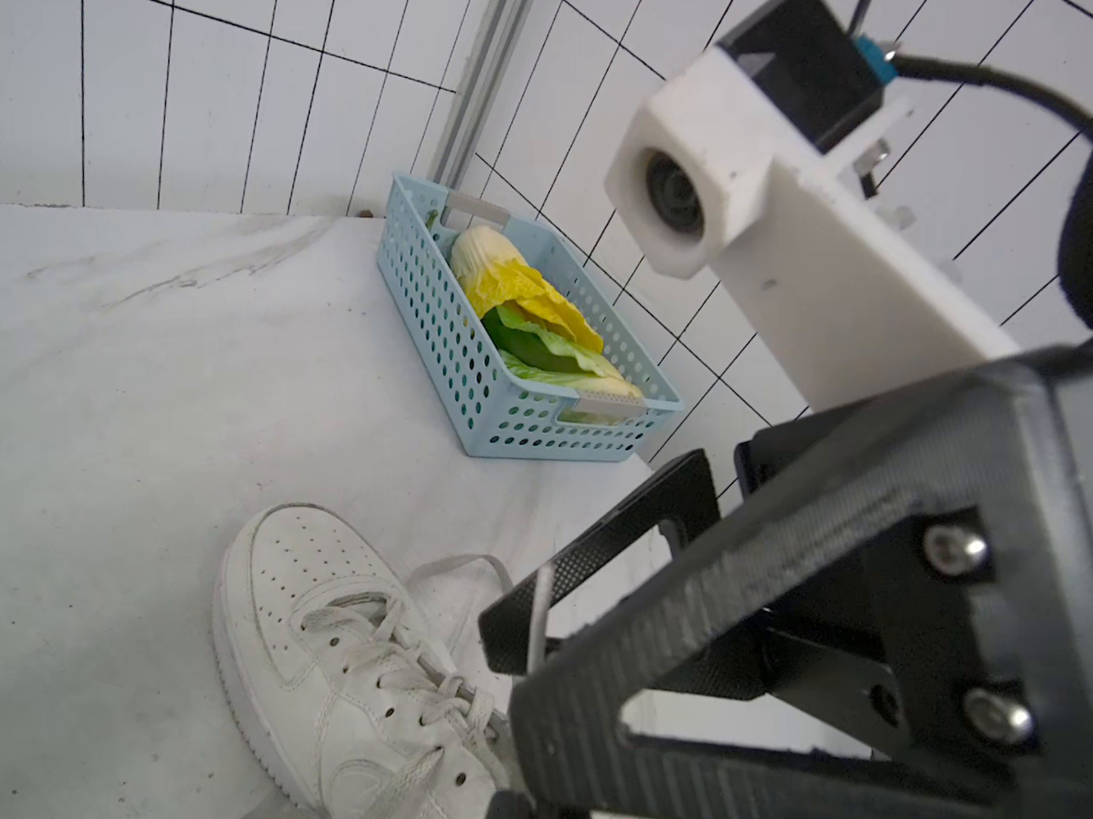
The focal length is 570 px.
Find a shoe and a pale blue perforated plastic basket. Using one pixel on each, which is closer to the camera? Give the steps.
Shoe: at (376, 740), depth ≈ 20.0 cm
Pale blue perforated plastic basket: at (517, 418), depth ≈ 42.8 cm
Comparison: 20.0 < 42.8
Answer: shoe
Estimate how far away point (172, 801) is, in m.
0.23
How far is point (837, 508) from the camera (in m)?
0.07
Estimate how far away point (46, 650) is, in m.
0.24
